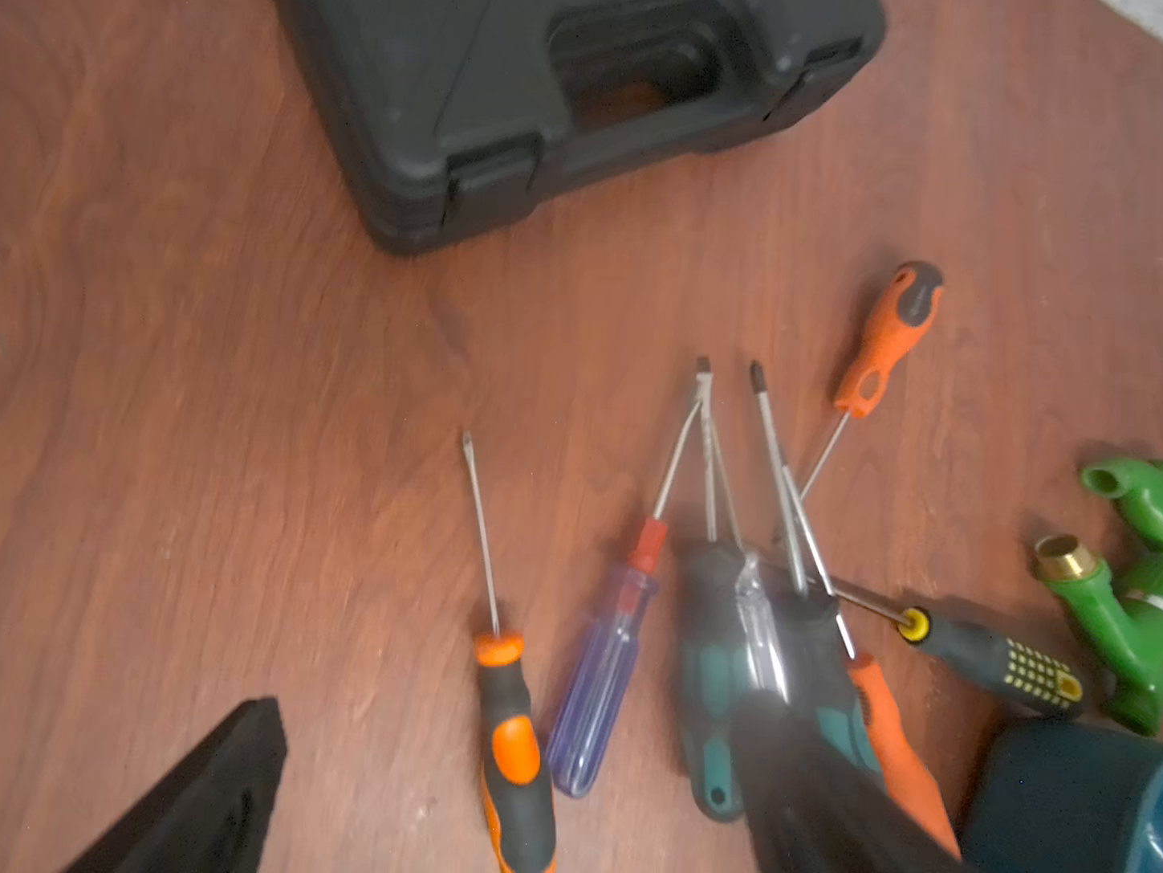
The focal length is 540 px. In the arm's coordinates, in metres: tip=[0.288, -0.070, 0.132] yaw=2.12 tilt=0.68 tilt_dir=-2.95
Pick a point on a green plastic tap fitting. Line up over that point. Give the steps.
Green plastic tap fitting: pixel (1147, 620)
Spot straight below the gripper: (427, 589)
Offset right in the image ≈ 0.380 m
Offset up in the image ≈ -0.030 m
Image right, in the arm's axes = (cos(yaw), sin(yaw)) = (cos(2.12), sin(2.12)) = (-0.522, 0.853)
Image up, in the arm's axes = (-sin(yaw), cos(yaw)) = (-0.853, -0.522)
Move = offset right × image right + offset up × image up = 0.380 × (-0.522, 0.853) + (-0.030) × (-0.853, -0.522) = (-0.173, 0.340) m
Target = tip + move = (0.288, -0.070) + (-0.173, 0.340) = (0.115, 0.270) m
Length of the move = √((-0.173)² + 0.340²) = 0.381 m
Lined up before moving (within 0.02 m)? 0.381 ≥ 0.02, so no
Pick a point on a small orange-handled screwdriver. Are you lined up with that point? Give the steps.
Small orange-handled screwdriver: pixel (901, 319)
Spot straight below the gripper: (427, 589)
Offset right in the image ≈ 0.231 m
Offset up in the image ≈ 0.114 m
Image right, in the arm's axes = (cos(yaw), sin(yaw)) = (cos(2.12), sin(2.12)) = (-0.522, 0.853)
Image up, in the arm's axes = (-sin(yaw), cos(yaw)) = (-0.853, -0.522)
Move = offset right × image right + offset up × image up = 0.231 × (-0.522, 0.853) + 0.114 × (-0.853, -0.522) = (-0.218, 0.138) m
Target = tip + move = (0.288, -0.070) + (-0.218, 0.138) = (0.070, 0.068) m
Length of the move = √((-0.218)² + 0.138²) = 0.258 m
Lined up (within 0.02 m)? 0.258 ≥ 0.02, so no
